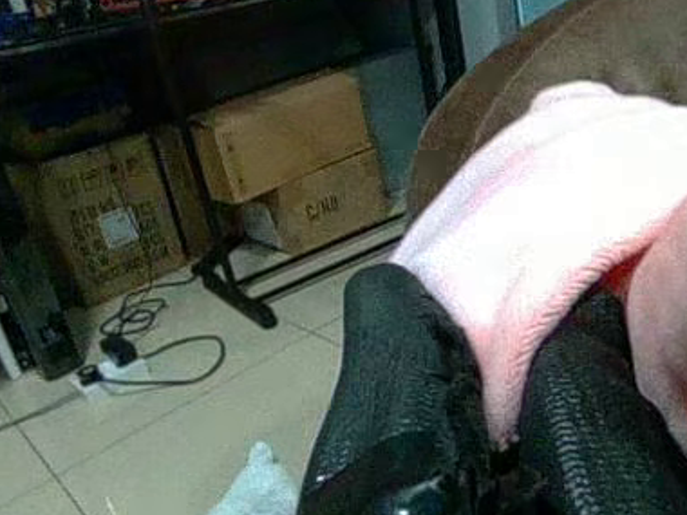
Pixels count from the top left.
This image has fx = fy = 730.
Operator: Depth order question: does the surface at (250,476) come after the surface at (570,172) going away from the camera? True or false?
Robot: True
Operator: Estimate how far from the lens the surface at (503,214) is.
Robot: About 9.1cm from the camera.
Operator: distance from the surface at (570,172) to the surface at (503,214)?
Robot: Straight line: 1.1cm.
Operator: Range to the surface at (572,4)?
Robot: Approximately 64.4cm.
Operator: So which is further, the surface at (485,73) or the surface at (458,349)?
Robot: The surface at (485,73), I'd say.
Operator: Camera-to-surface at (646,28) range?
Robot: Close to 61.2cm.
